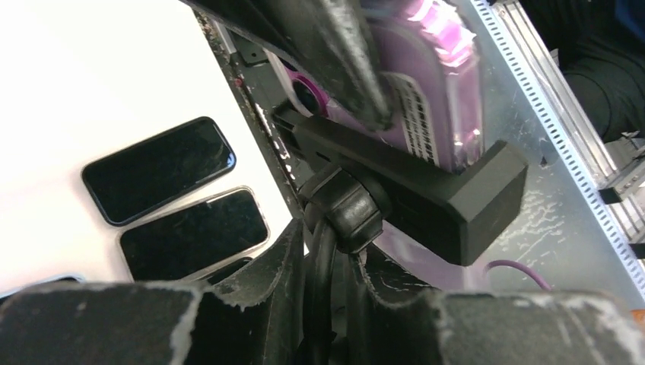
Need depth of the point at (90, 239) from the camera. (Unit: centimetres) Leave out the unit.
Answer: 33.5
Which one's nearer, the point at (81, 201) or the point at (273, 98)?
Answer: point at (81, 201)
What depth would a depth sensor at the camera report for the point at (142, 89), in centimetres? Leave out the unit.
Answer: 38.7
Which is the more faraway one, the point at (173, 266) or the point at (508, 71)?
Answer: point at (508, 71)
Quick check: how far is the point at (90, 239) from the point at (273, 98), in centimetres? Leave out the unit.
Answer: 26.2
What is the distance between the camera and the point at (147, 123), in centimetres? Leave out the unit.
Answer: 37.9
Determine the distance from the point at (508, 71) to the point at (81, 201). (Unit: centimetres) Leave out the unit.
Answer: 67.2
